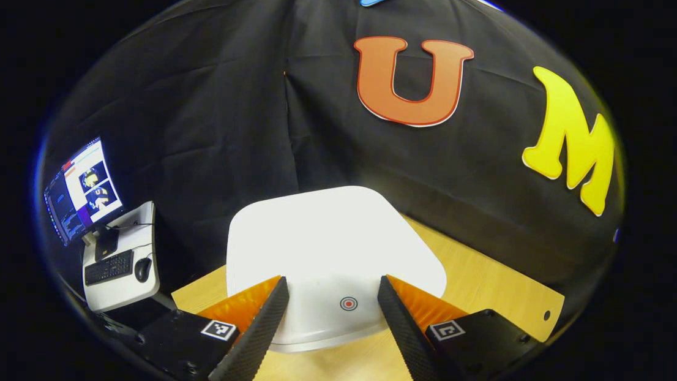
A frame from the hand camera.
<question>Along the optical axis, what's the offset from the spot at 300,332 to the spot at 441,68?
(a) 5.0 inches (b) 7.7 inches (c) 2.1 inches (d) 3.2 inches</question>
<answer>b</answer>
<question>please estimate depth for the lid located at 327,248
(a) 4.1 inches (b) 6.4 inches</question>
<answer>b</answer>
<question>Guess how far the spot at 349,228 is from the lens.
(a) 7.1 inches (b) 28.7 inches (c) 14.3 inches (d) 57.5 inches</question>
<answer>a</answer>
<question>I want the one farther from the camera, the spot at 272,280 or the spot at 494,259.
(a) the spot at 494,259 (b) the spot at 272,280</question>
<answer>a</answer>
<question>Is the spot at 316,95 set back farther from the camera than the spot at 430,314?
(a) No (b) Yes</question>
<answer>b</answer>
